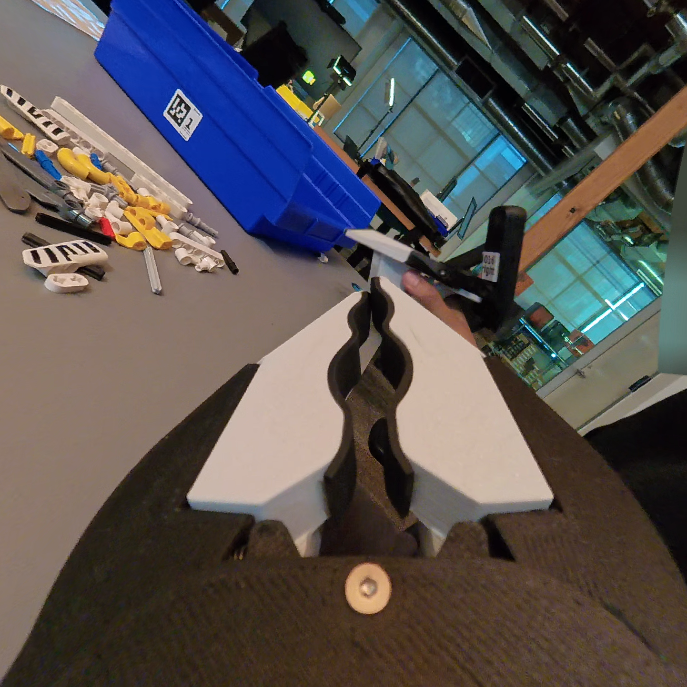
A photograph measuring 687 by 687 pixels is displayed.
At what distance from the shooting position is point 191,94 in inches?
14.30

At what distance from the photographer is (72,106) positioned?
276 mm

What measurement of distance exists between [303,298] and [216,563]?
30.7 cm

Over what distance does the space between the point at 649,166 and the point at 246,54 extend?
128.97 inches

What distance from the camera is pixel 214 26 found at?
10.164 feet

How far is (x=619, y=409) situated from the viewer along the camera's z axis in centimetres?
253.7

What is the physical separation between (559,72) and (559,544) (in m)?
5.016

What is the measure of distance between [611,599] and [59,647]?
0.072m

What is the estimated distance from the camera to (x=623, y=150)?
2.240 meters

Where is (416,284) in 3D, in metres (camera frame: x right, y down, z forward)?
(0.074, -0.061, 0.373)

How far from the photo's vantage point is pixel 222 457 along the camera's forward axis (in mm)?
75

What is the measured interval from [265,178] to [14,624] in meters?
0.329

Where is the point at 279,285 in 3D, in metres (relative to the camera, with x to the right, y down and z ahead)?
(-0.053, -0.053, 0.340)

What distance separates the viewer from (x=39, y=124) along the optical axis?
236mm

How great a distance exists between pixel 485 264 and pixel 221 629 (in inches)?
16.67

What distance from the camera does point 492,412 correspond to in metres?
0.080

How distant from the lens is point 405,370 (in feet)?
0.313

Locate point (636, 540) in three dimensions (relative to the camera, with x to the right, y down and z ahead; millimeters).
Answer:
(46, 30, 57)
